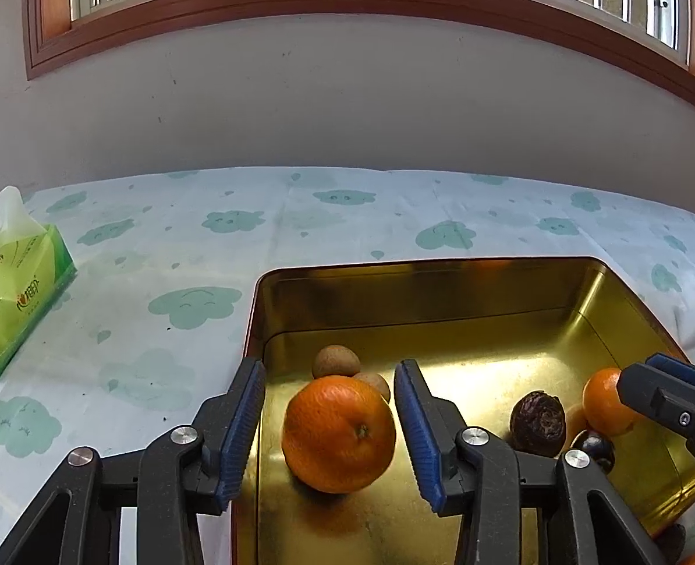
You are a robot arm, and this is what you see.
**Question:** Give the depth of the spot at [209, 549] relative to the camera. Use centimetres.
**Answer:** Roughly 11.3 cm.

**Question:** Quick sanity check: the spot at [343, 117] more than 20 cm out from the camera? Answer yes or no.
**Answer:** yes

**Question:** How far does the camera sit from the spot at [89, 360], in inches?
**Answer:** 7.4 in.

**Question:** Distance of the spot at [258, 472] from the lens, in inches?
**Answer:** It's 5.8 in away.

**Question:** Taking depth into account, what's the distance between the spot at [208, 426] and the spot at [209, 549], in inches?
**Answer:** About 3.5 in, straight-line.

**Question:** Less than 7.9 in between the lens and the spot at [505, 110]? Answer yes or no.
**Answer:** no

